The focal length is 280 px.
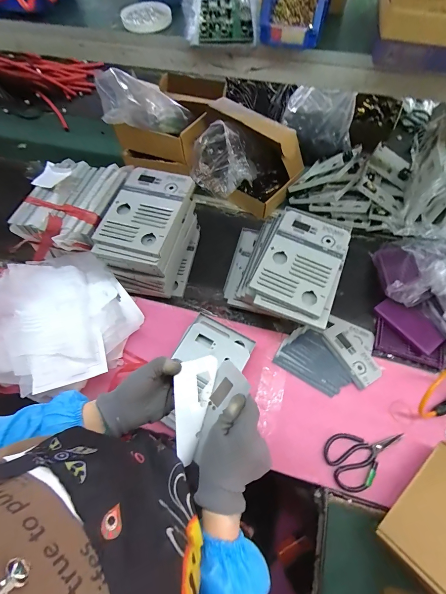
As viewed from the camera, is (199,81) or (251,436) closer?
(251,436)

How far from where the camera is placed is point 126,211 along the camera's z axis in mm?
622

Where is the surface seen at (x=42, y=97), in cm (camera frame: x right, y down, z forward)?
(-81.6, -90.6, 126.7)

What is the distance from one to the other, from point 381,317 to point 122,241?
634 mm

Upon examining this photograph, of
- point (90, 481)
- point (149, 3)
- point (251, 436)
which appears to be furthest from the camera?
point (149, 3)

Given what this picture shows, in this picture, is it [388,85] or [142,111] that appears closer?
[388,85]

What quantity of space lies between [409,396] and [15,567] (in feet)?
2.26

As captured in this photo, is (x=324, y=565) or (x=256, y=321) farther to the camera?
(x=256, y=321)

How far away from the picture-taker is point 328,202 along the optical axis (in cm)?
79.2

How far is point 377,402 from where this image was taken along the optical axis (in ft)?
1.95

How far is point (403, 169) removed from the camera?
829 millimetres

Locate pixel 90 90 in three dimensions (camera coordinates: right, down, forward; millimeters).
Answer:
(-645, -1009, 1364)

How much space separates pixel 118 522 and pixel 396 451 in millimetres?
568

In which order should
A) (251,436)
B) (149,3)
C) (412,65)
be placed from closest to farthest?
(251,436) → (412,65) → (149,3)

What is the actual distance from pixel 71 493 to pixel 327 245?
22.89 inches

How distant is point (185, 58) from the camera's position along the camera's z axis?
1.975 feet

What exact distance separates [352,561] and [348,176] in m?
0.93

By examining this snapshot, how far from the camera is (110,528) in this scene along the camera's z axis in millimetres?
223

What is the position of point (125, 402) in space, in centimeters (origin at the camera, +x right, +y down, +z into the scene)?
(-13.7, 14.8, 39.3)

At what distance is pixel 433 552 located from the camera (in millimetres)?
426

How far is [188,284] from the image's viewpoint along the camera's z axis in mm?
762

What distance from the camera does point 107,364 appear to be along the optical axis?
0.63 metres

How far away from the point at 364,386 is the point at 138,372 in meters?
0.49
